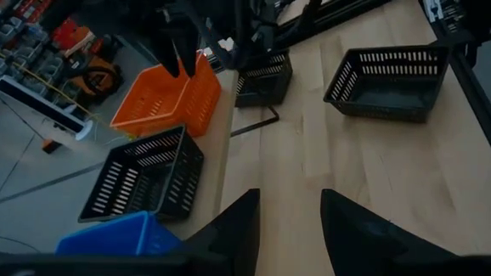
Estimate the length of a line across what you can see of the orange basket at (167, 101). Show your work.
Physical size: about 14.9 cm
Opposite edges: (126, 95), (219, 95)
Apparent size = 219 - 126 = 93 px
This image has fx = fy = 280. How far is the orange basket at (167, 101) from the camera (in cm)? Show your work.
Distance from the camera = focal length * physical size / apparent size = 280 * 14.9 / 93 = 44.9 cm
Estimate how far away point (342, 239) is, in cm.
8.3
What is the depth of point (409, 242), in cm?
6.5
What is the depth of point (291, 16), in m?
0.701
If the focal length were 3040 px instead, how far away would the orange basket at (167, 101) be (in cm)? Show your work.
Distance from the camera = focal length * physical size / apparent size = 3040 * 14.9 / 93 = 487.1 cm
